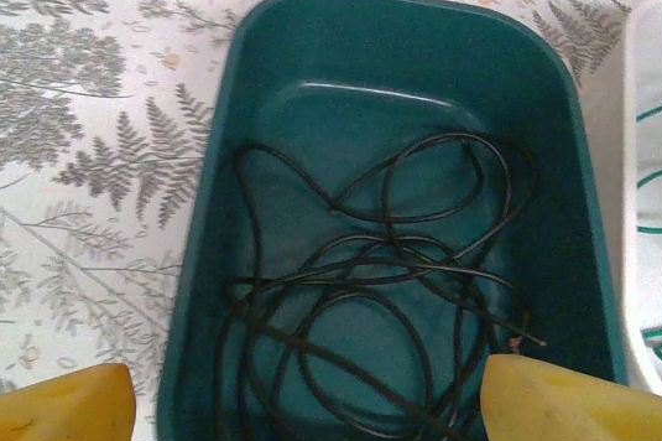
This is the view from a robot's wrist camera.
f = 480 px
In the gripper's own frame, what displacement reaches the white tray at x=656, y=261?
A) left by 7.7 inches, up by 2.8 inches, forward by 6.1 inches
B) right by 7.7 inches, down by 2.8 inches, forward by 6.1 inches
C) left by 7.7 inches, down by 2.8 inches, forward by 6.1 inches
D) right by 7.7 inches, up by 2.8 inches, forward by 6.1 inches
B) right by 7.7 inches, down by 2.8 inches, forward by 6.1 inches

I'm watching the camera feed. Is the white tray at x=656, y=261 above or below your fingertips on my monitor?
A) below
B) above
B) above

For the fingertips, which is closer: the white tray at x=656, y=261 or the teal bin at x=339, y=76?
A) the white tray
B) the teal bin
B) the teal bin

